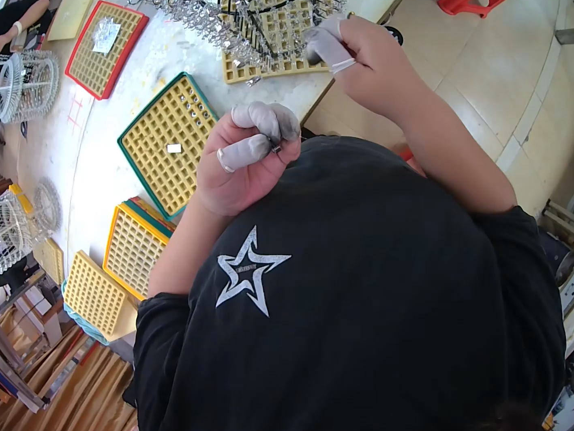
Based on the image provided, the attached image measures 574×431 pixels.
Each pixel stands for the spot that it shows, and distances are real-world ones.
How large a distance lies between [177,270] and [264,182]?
143 millimetres

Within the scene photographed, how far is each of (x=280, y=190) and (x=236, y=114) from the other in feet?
0.295

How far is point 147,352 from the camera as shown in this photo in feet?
0.672

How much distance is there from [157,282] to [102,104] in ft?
2.001

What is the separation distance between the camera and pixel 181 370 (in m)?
0.158

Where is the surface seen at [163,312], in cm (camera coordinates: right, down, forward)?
(-14.5, 11.3, 24.9)

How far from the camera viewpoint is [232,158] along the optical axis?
17.5cm

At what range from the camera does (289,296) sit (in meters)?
0.176

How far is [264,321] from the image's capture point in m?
0.171

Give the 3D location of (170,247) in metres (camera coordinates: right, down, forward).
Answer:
(-0.138, 0.038, 0.271)

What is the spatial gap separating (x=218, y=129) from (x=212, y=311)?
15.1cm

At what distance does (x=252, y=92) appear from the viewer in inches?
19.52

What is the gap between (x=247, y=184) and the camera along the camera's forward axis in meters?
0.225

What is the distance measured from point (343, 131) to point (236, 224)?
1.132 meters

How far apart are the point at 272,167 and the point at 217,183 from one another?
0.058m

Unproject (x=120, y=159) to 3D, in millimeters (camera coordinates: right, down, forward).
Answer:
(-472, -160, 580)

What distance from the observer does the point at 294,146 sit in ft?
0.582

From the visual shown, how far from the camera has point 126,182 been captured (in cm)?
61.6
